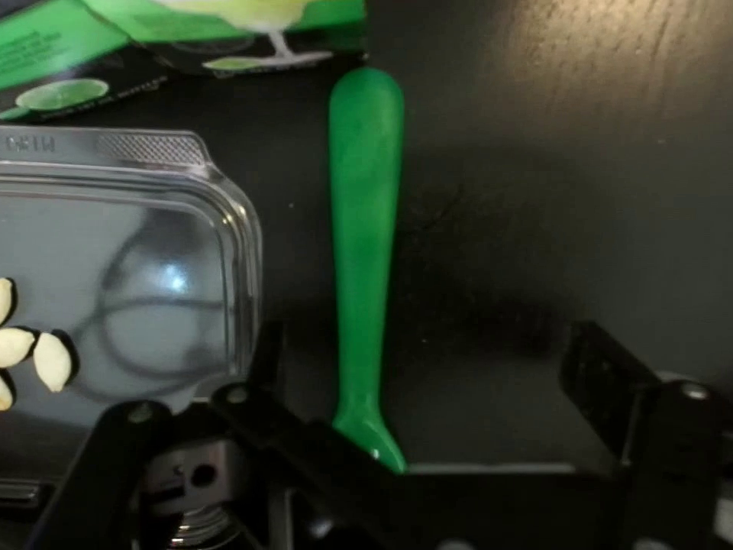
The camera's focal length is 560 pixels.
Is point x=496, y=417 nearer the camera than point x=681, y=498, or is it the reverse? Looks like point x=681, y=498.
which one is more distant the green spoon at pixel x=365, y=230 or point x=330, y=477 I'd go with the green spoon at pixel x=365, y=230.
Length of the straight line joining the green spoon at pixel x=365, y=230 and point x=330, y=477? Roughly 9.5 centimetres in a straight line.
